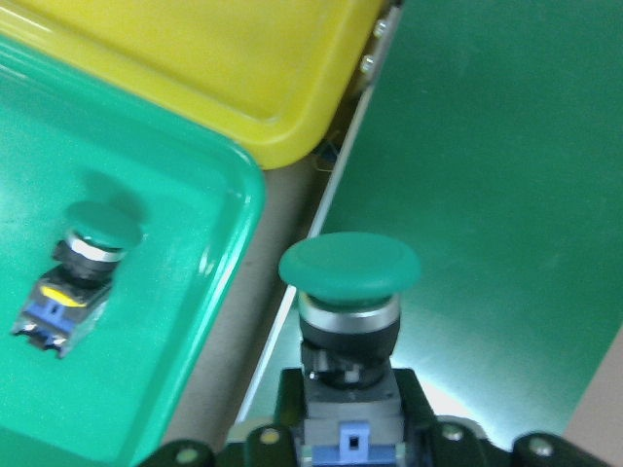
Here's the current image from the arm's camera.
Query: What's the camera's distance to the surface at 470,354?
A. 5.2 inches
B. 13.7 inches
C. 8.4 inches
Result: C
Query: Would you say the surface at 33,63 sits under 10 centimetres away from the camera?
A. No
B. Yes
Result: A
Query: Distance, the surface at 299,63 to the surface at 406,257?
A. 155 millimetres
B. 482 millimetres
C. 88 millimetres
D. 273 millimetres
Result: A
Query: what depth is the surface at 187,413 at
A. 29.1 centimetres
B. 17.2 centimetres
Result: A
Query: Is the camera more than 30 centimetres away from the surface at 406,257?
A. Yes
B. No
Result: B
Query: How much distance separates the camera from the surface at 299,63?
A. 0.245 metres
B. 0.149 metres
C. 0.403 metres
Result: A
